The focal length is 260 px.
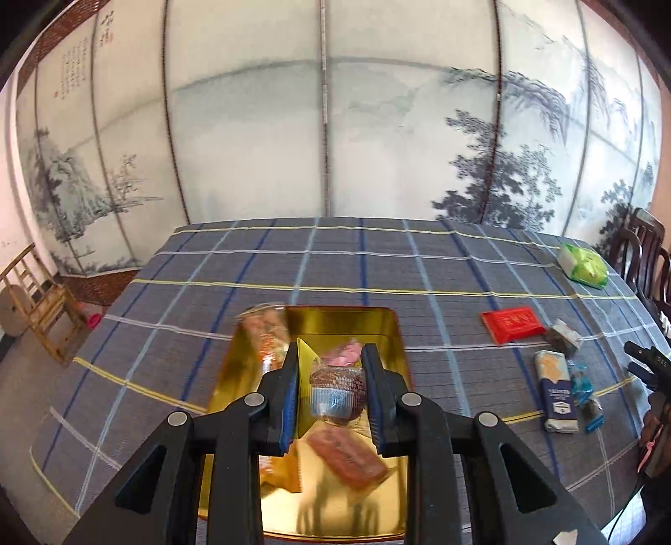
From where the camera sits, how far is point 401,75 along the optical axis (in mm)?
497

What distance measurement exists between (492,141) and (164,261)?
3.031 ft

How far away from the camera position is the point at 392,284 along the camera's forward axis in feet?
1.330

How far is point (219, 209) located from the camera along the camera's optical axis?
0.773 meters

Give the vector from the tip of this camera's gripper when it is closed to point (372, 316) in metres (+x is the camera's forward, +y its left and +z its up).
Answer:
(0.169, -0.045, -0.002)

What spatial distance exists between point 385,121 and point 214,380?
698 mm

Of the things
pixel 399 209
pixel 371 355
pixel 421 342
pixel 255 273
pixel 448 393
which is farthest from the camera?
pixel 399 209

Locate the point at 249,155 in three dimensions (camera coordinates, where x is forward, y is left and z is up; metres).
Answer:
(0.664, 0.248, 0.381)

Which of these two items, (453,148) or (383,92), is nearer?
(383,92)

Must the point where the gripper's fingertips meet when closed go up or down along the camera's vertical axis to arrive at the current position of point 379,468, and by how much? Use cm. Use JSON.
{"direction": "down", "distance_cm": 12.0}

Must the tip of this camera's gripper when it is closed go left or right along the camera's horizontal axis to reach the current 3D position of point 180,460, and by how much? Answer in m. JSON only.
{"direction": "left", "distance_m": 0.037}

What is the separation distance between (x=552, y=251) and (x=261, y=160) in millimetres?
859

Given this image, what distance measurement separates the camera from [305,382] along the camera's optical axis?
10.0 cm

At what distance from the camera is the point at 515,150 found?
57.2 cm

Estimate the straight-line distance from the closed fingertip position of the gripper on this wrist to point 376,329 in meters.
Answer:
0.191

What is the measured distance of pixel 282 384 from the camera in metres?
0.082

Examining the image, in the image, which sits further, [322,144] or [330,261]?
[322,144]

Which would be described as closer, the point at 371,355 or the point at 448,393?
the point at 371,355

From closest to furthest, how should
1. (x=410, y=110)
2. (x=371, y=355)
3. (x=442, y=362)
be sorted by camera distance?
(x=371, y=355) < (x=442, y=362) < (x=410, y=110)

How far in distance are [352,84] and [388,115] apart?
0.422 ft

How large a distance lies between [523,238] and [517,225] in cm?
25.7

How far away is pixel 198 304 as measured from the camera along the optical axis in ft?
1.223

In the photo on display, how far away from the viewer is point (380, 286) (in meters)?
0.401

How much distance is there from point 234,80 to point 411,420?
81.8 centimetres

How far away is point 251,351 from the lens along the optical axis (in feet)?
0.985

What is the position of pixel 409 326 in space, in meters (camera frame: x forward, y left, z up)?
(0.334, -0.102, -0.055)

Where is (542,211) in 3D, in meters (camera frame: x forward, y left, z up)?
(0.699, -0.777, 0.276)
